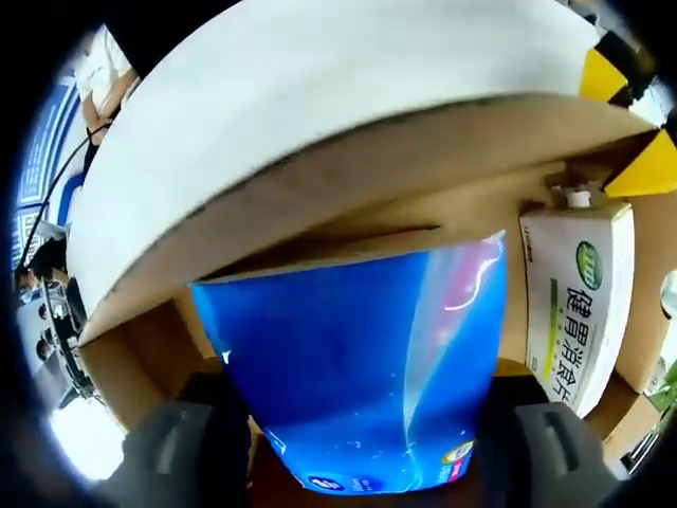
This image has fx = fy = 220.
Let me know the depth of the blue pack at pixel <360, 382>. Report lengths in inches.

~2.3 inches

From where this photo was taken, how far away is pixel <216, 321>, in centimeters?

~6.1 centimeters

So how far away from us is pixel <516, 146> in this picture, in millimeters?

~93 millimeters

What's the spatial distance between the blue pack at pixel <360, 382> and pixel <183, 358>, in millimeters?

~133 millimeters

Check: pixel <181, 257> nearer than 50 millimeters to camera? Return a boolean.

False

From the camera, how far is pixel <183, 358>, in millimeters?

~109 millimeters

